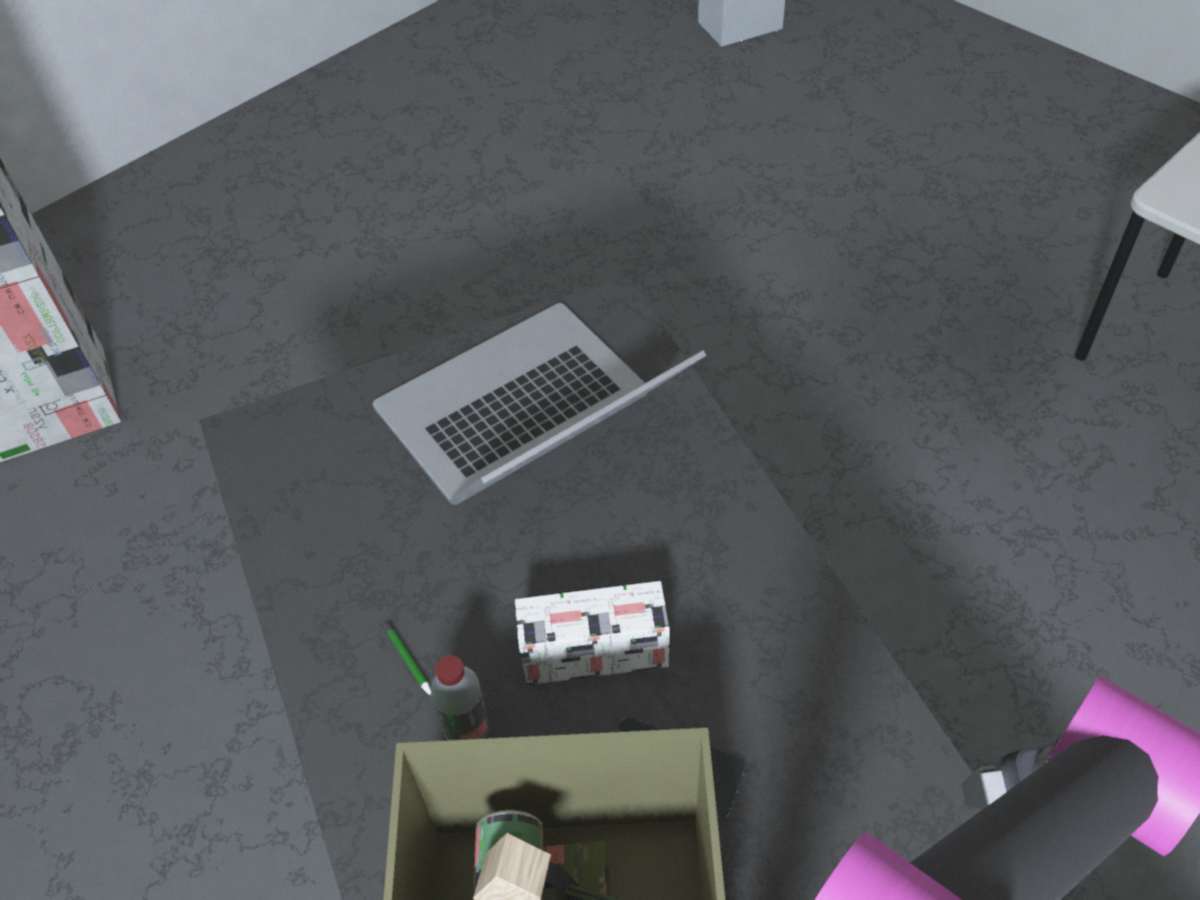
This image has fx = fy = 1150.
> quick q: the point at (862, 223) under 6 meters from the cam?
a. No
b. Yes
b.
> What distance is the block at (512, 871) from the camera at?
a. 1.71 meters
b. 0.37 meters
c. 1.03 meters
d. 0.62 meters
c.
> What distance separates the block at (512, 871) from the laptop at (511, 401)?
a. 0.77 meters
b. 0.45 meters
a.
